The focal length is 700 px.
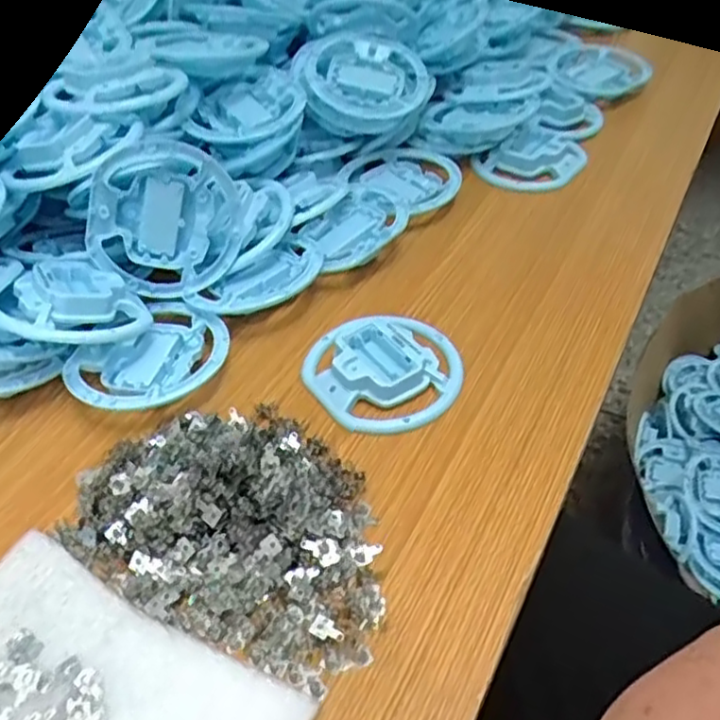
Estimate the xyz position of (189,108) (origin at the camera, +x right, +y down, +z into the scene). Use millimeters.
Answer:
(-135, -199, 551)

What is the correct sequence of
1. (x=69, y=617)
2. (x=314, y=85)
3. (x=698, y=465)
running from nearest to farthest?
(x=69, y=617), (x=314, y=85), (x=698, y=465)

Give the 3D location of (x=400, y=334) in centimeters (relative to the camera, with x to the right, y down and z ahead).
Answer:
(2.7, -1.7, 46.2)

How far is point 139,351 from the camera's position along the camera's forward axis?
477mm

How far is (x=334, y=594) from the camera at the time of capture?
348mm

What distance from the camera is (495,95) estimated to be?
63.8 centimetres

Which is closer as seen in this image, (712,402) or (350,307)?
(350,307)

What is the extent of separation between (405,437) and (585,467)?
941 millimetres

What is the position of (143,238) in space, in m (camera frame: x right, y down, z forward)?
(-0.149, -0.084, 0.479)

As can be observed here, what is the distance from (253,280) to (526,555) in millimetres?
274

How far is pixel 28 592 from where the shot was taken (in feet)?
1.141

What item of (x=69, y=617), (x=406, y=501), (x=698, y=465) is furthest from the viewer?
(x=698, y=465)

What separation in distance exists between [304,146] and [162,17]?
0.177 metres

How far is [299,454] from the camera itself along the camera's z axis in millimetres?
403

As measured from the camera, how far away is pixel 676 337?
1003mm

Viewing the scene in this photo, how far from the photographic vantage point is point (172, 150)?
1.484 ft

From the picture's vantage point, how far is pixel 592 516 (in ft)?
4.090

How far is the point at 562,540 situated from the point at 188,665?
0.926 ft

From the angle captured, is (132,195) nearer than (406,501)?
No

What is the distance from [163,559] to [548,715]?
0.812 ft

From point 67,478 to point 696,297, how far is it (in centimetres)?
85.9

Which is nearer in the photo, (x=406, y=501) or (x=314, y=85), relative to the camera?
(x=406, y=501)

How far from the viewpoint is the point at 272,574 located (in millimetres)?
351
